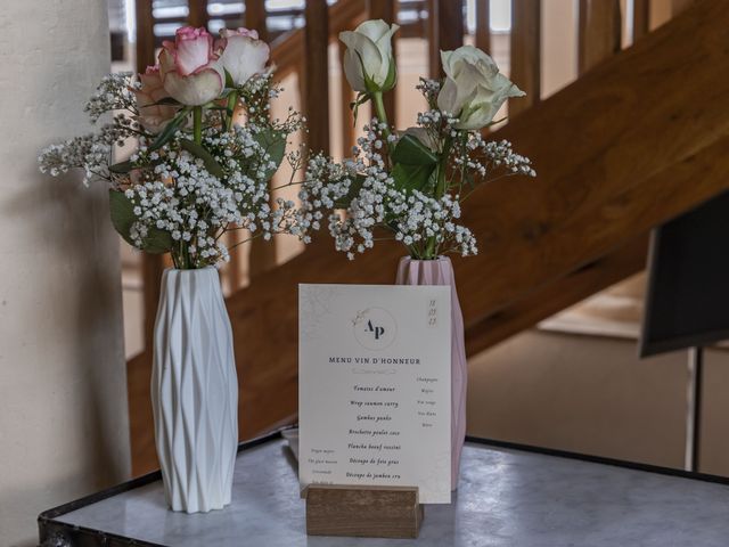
distance camera the pink ceramic vase @ (457, 341)
Roughly is fine. Say it as you would aloud.
One hundred fifty-four centimetres
distance camera the surface at (330, 377)
Roughly is fine. Say it as you would aloud.
One hundred forty-nine centimetres
distance camera the surface at (96, 349)
Roughly is fine. Say it as you would aloud.
One hundred sixty-nine centimetres
distance camera the wooden card holder @ (362, 511)
Roughly is fine. Say it as you would aloud.
One hundred forty-five centimetres
distance camera the white menu card @ (376, 388)
Roughly is fine. Say it as you would aloud.
One hundred forty-seven centimetres
distance camera the textured white vase @ (195, 391)
Roughly is fine. Say it as you would aloud.
One hundred forty-nine centimetres
